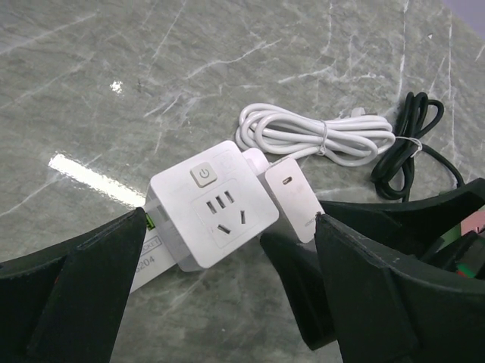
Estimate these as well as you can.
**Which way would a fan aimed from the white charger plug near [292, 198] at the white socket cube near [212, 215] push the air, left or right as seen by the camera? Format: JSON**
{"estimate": "left"}

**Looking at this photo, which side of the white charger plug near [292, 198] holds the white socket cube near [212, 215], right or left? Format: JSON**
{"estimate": "left"}

